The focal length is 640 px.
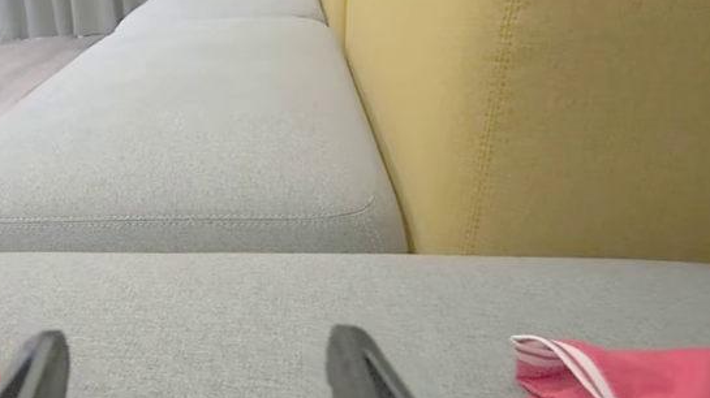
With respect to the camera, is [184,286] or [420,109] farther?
[420,109]

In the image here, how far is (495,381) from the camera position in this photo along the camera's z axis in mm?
336

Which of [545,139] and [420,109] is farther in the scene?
[420,109]

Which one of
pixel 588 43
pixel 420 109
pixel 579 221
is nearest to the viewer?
pixel 588 43

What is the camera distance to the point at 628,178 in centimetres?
57.6

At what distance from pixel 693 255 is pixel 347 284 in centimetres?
33.2

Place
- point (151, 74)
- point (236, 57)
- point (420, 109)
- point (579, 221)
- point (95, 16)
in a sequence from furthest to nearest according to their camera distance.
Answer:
point (95, 16) > point (236, 57) > point (151, 74) > point (420, 109) > point (579, 221)

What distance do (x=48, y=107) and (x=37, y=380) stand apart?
0.88 meters

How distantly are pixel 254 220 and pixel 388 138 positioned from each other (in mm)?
282

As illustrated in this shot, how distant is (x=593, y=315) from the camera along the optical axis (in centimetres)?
41.0

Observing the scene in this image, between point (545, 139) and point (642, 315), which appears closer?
point (642, 315)

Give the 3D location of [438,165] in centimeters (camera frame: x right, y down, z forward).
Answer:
(7.3, -2.9, 64.6)

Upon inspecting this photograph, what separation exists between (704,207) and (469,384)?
0.35 m

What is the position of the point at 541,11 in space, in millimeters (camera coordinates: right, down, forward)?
(128, -133, 534)

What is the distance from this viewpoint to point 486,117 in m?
0.58

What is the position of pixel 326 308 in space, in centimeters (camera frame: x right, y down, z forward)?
(-1.7, 6.6, 39.2)

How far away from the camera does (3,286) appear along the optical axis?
39.6 centimetres

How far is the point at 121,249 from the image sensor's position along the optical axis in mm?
608

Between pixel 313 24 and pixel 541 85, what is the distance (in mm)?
1072

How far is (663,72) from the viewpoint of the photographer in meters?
0.55

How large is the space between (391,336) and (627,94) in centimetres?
29.3

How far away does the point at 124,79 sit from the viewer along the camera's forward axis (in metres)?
0.96

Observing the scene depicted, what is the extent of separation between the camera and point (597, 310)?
1.370 feet
